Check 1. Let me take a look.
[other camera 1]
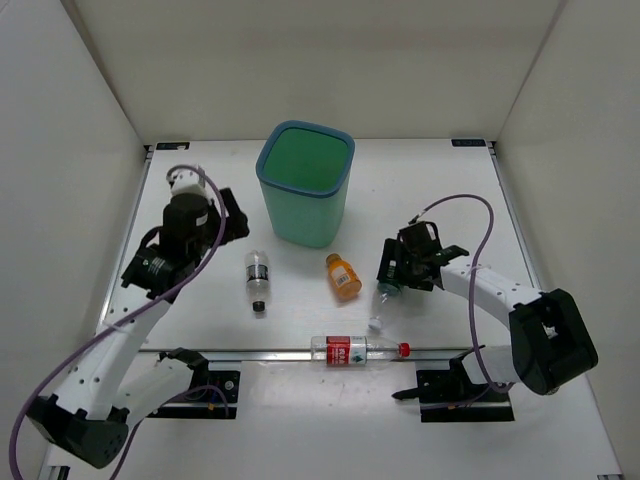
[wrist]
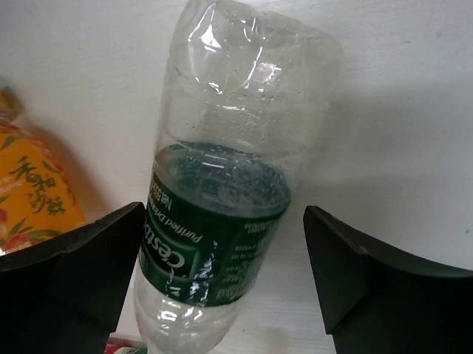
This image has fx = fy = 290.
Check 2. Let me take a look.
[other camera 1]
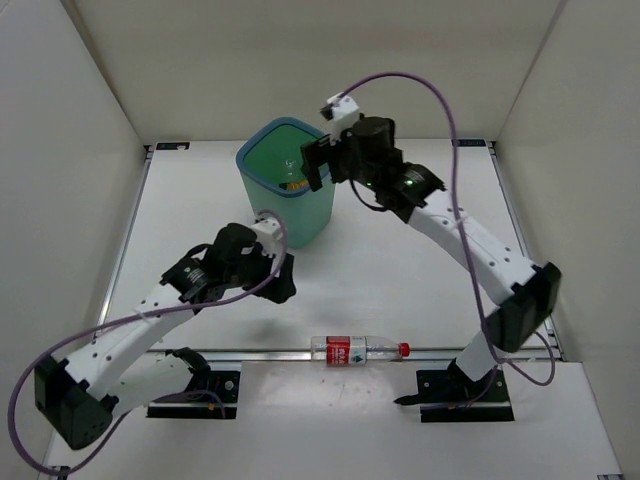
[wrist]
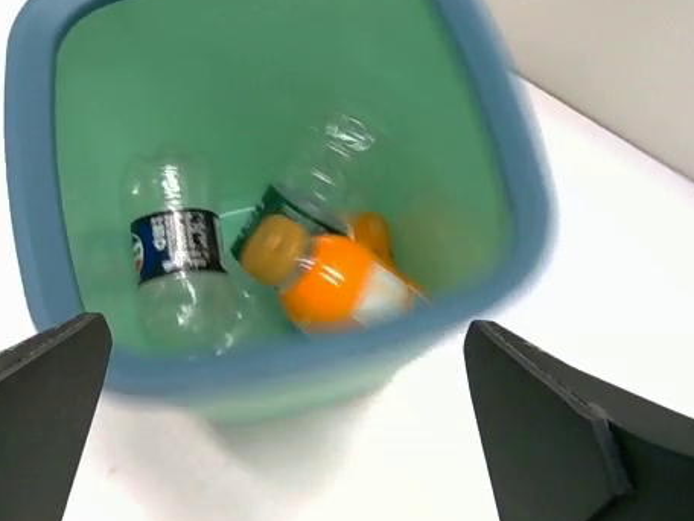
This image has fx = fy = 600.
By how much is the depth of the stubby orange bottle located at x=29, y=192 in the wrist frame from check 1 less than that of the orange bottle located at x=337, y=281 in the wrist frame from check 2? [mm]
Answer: 244
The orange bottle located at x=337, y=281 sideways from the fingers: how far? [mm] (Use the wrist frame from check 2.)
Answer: 22 to the right
